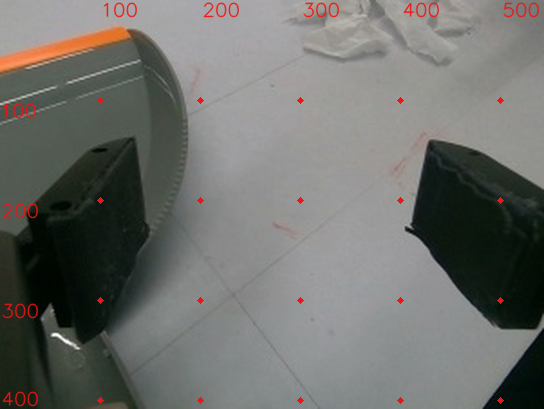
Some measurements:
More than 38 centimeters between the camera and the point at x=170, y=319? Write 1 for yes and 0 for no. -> 0
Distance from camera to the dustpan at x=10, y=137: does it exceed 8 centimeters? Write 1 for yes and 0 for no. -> 1
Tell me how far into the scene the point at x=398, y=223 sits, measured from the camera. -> About 20.8 centimeters.
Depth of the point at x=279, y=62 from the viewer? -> Depth: 24.1 centimeters.
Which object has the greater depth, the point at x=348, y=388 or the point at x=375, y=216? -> Probably the point at x=375, y=216.
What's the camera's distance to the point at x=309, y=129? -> Close to 22.4 centimeters.
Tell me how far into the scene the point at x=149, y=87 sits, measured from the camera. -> The camera is 21.4 centimeters from the point at x=149, y=87.
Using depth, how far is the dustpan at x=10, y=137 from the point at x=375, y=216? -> Looks like 18.9 centimeters.
